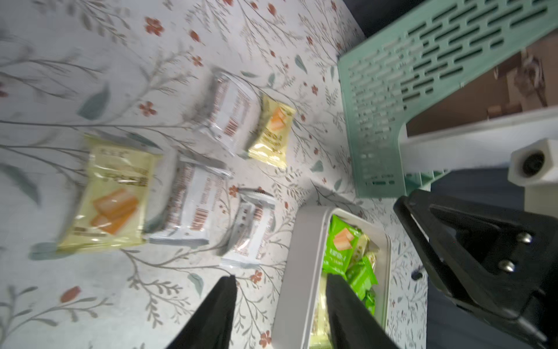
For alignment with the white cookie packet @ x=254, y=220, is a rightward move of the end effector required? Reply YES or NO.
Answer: NO
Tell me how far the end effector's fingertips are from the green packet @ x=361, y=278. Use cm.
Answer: 25.9 centimeters
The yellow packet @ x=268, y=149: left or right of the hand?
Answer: left
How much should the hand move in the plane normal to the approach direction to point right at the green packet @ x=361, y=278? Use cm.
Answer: 12.7 centimeters right, then 17.9 centimeters down
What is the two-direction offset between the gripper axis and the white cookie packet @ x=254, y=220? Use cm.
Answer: 2.7 centimeters left, then 5.5 centimeters down
